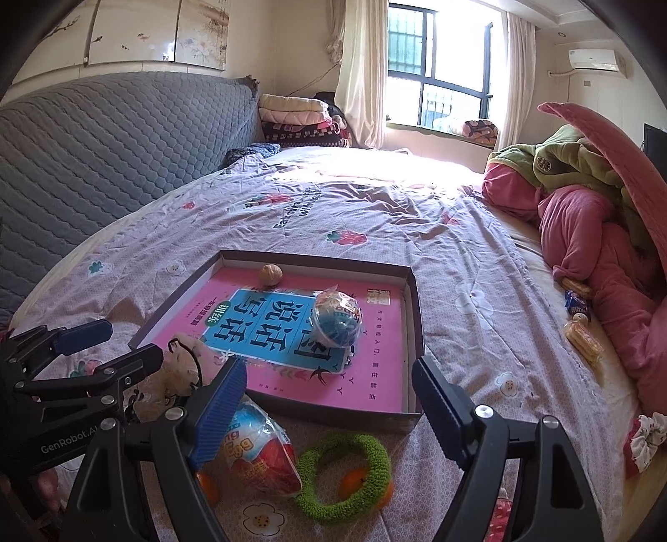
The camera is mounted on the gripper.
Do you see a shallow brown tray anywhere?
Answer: yes
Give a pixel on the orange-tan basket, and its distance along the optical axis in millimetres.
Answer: orange-tan basket not visible
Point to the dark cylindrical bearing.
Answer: no dark cylindrical bearing in this image
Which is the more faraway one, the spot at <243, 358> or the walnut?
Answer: walnut
